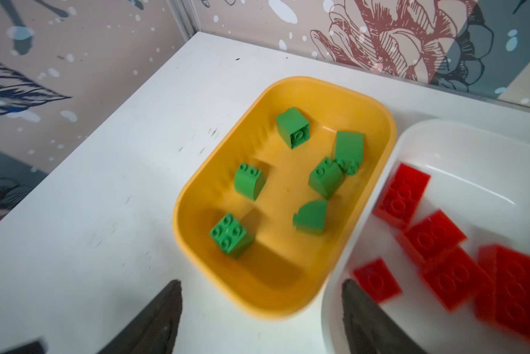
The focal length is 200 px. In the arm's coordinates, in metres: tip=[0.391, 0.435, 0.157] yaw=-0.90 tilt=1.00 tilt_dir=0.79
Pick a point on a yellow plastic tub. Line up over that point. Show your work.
Yellow plastic tub: pixel (273, 280)
Going straight down, the gripper lands at: (284, 293)
Offset right in the image ≈ -0.011 m
Offset up in the image ≈ 0.012 m
Image right, in the arm's axes = (cos(yaw), sin(yaw)) = (cos(-0.90), sin(-0.90)) = (0.622, -0.783)
Image up, in the arm's axes = (-sin(yaw), cos(yaw)) = (0.783, 0.622)
Move = offset right * image right + offset up * image up = -0.011 * (0.622, -0.783) + 0.012 * (0.783, 0.622) = (0.003, 0.016) m
Goal = tip + move = (0.391, 0.435) + (0.003, 0.016) = (0.394, 0.451) m
Length of the move = sqrt(0.003^2 + 0.016^2) = 0.016 m
Lined up before moving (within 0.02 m)? 0.016 < 0.02, so yes
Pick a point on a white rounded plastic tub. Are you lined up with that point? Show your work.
White rounded plastic tub: pixel (486, 187)
Going straight down, the gripper lands at: (284, 293)
Offset right in the image ≈ 0.229 m
Offset up in the image ≈ 0.092 m
Image right, in the arm's axes = (cos(yaw), sin(yaw)) = (cos(-0.90), sin(-0.90)) = (0.622, -0.783)
Image up, in the arm's axes = (-sin(yaw), cos(yaw)) = (0.783, 0.622)
Move = offset right * image right + offset up * image up = 0.229 * (0.622, -0.783) + 0.092 * (0.783, 0.622) = (0.214, -0.122) m
Goal = tip + move = (0.391, 0.435) + (0.214, -0.122) = (0.605, 0.313) m
Length of the move = sqrt(0.214^2 + (-0.122)^2) = 0.246 m
Lined up (within 0.02 m)? 0.246 >= 0.02, so no
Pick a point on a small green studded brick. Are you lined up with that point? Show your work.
Small green studded brick: pixel (293, 126)
Going straight down, the gripper lands at: (284, 293)
Offset right in the image ≈ 0.027 m
Offset up in the image ≈ 0.183 m
Image right, in the arm's axes = (cos(yaw), sin(yaw)) = (cos(-0.90), sin(-0.90)) = (0.622, -0.783)
Image up, in the arm's axes = (-sin(yaw), cos(yaw)) = (0.783, 0.622)
Move = offset right * image right + offset up * image up = 0.027 * (0.622, -0.783) + 0.183 * (0.783, 0.622) = (0.160, 0.093) m
Goal = tip + move = (0.391, 0.435) + (0.160, 0.093) = (0.551, 0.528) m
Length of the move = sqrt(0.160^2 + 0.093^2) = 0.185 m
Lined up (within 0.02 m)? 0.185 >= 0.02, so no
